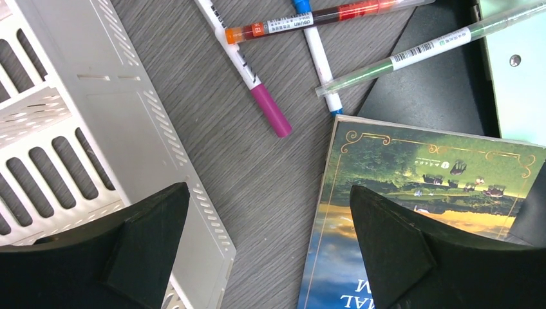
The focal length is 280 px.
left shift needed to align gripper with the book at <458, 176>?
No
